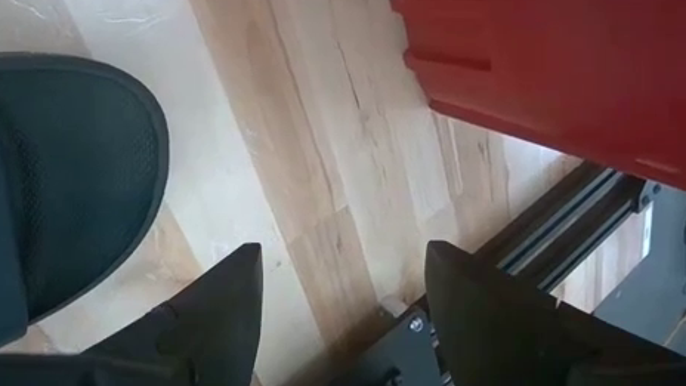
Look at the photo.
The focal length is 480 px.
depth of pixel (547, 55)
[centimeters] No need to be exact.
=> Around 18 centimeters
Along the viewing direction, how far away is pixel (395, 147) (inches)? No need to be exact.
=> Around 11 inches
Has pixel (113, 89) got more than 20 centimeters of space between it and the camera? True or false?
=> False
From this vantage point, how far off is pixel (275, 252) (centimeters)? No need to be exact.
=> Around 25 centimeters
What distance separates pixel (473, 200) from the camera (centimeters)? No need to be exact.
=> Around 34 centimeters
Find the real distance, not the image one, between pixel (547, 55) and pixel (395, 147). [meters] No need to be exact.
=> Around 0.11 meters
